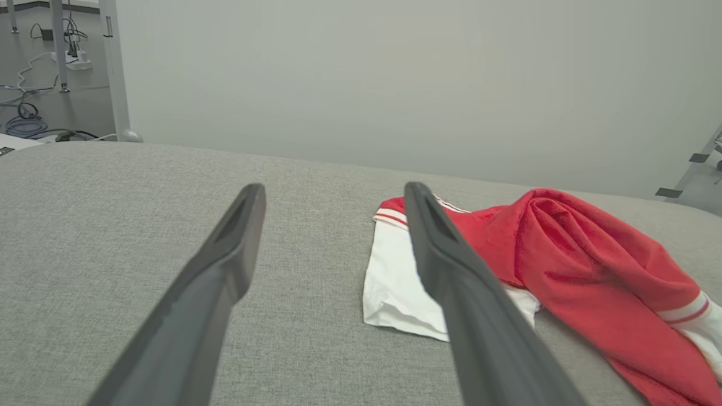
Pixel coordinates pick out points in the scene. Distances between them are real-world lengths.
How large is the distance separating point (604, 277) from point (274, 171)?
325mm

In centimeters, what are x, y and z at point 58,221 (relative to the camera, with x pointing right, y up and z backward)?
(-25.7, -1.8, -27.0)

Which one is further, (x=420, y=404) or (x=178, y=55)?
(x=178, y=55)

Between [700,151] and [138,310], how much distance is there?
1.030 metres

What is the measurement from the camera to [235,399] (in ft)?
0.656

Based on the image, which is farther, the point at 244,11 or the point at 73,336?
the point at 244,11

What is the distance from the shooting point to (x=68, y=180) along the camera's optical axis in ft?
1.039

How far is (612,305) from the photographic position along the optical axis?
29.0 cm

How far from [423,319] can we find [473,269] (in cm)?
20.2

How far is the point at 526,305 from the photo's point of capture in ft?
0.983

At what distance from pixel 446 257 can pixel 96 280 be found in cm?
26.3

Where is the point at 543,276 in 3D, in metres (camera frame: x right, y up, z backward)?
(0.140, -0.056, -0.293)

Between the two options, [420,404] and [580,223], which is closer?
[420,404]

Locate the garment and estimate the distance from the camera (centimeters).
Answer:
(552,261), 29.2 centimeters

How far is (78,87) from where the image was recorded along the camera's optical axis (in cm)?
130.6

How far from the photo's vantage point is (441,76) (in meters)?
0.619

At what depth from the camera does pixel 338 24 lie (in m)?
0.551

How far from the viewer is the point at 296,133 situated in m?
0.659
